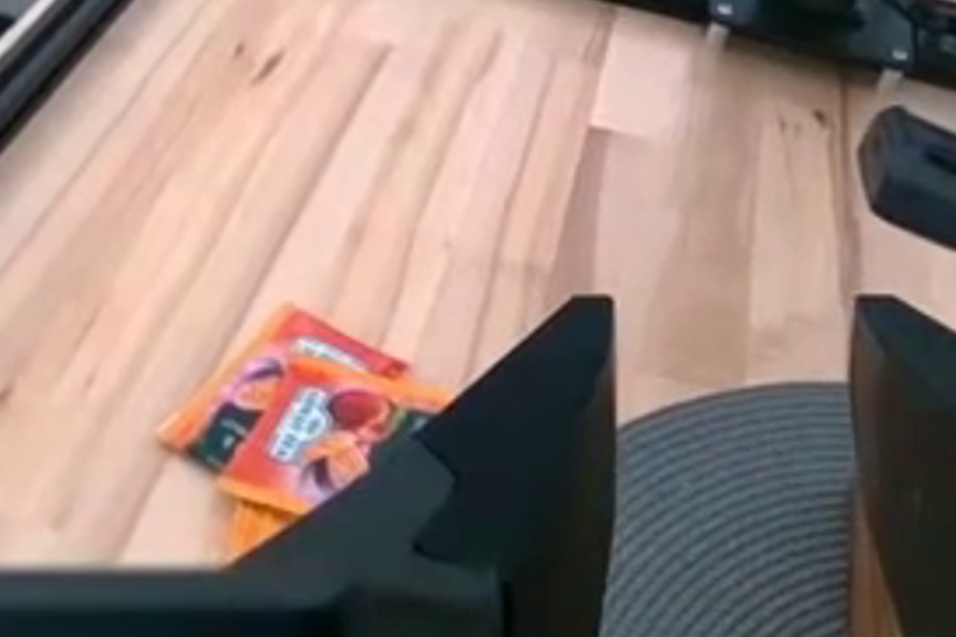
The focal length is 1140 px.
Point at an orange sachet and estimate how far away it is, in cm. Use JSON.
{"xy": [341, 411], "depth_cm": 42.8}
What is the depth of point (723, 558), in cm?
42.5
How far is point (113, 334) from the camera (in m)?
0.440
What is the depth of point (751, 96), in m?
0.649
